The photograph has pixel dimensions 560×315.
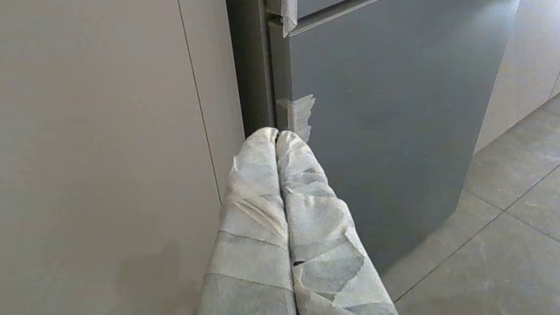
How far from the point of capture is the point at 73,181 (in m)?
0.567

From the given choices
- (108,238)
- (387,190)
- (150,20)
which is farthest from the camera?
(387,190)

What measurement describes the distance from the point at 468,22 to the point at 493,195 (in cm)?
74.1

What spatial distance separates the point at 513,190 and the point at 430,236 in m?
0.348

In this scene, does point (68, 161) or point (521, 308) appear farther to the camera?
point (521, 308)

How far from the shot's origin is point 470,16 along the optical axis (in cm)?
86.1

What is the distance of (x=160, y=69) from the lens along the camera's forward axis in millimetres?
577

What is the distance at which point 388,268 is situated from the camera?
3.997 ft

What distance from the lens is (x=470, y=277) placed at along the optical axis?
1198 millimetres

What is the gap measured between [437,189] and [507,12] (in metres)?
0.463

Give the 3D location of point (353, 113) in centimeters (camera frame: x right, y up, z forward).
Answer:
(12.9, 7.9, 75.6)

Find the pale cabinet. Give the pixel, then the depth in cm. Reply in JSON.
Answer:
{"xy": [20, 123], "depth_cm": 48.5}

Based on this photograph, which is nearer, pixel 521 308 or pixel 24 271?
pixel 24 271

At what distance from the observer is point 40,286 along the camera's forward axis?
612 millimetres

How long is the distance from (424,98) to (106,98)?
0.643 m

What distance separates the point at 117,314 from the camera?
29.37 inches

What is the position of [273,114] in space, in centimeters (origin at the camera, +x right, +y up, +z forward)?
(-1.2, 7.3, 69.9)

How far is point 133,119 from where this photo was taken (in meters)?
0.585
